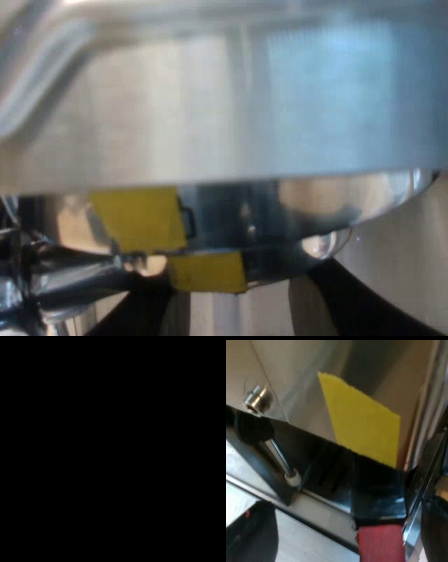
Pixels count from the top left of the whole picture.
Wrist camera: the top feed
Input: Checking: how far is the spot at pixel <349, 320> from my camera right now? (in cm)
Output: Maybe 7.2 centimetres.
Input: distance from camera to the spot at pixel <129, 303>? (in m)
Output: About 0.082 metres.
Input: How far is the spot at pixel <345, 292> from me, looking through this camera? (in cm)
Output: Around 8.0 centimetres.
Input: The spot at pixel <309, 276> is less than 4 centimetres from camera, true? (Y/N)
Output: N.
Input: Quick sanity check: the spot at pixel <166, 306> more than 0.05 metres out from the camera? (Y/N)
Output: Y.
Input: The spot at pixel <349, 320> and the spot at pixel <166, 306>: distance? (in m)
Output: I'd say 0.034 metres.
